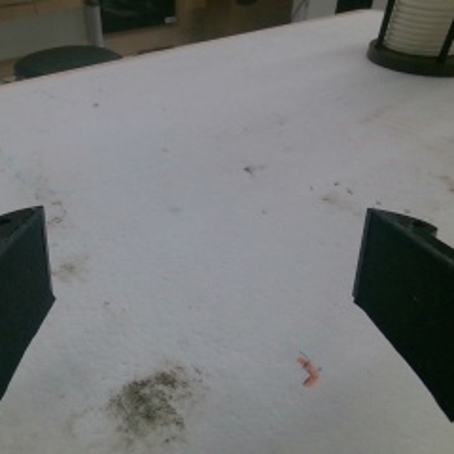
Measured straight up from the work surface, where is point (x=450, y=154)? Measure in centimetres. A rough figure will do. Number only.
0
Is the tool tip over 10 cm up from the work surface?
No
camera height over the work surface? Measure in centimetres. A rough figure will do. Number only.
13
